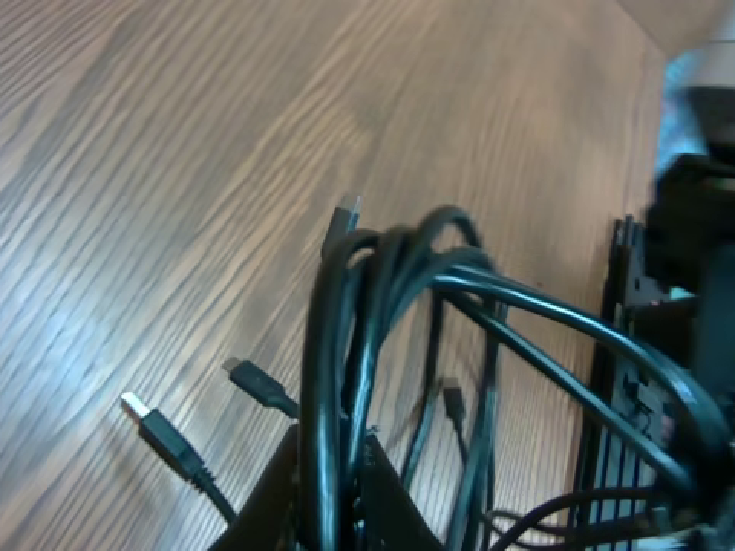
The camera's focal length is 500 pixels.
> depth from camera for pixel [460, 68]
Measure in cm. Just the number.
51.2
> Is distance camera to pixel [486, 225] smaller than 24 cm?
No
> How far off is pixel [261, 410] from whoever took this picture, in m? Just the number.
0.305
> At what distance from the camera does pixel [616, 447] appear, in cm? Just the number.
44.0
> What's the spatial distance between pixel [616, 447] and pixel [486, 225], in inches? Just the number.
8.8
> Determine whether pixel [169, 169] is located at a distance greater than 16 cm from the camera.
Yes
